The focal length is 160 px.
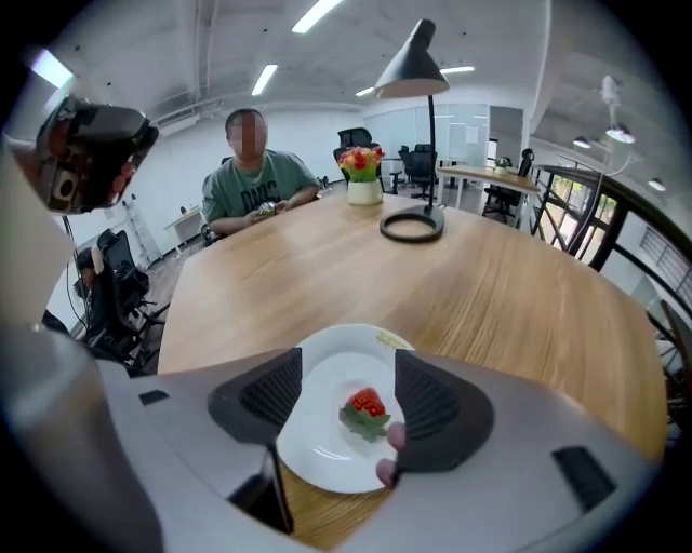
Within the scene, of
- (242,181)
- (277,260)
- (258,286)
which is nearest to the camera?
(258,286)

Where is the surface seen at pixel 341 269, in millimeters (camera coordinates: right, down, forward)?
(-10, -5, 277)

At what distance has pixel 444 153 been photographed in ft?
11.720

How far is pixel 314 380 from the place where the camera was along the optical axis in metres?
0.142

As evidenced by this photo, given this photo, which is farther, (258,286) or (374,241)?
(374,241)

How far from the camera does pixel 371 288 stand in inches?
9.11

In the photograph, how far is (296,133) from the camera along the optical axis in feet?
12.752

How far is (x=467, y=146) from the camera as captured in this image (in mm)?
3051

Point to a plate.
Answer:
[323, 459]

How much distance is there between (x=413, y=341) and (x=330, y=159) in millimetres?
6175

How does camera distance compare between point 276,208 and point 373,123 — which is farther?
point 373,123

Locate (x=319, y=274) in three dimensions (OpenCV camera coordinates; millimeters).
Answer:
(-46, 4, 273)

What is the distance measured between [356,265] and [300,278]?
3.92 inches

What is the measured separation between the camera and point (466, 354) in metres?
0.137

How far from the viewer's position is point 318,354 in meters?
0.157

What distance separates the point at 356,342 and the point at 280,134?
18.665 ft

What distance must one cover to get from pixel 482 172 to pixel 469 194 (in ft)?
8.287

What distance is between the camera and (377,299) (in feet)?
0.703
